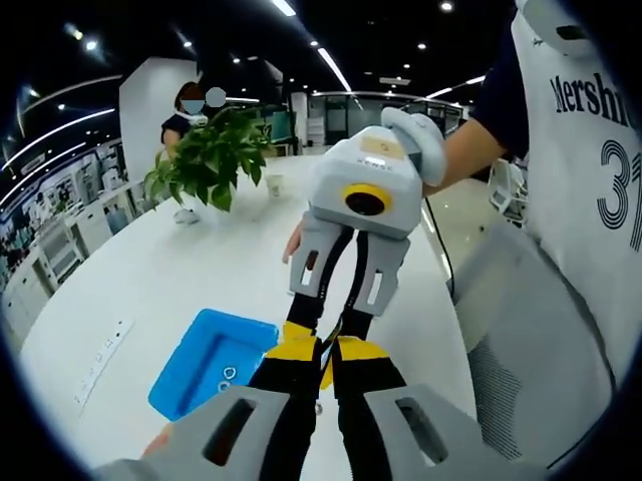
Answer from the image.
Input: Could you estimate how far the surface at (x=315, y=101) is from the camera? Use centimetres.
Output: 519.4 cm
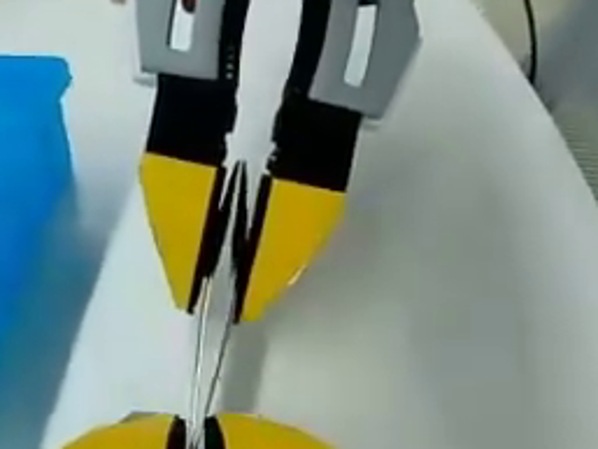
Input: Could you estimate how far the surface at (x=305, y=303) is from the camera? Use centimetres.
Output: 17.5 cm
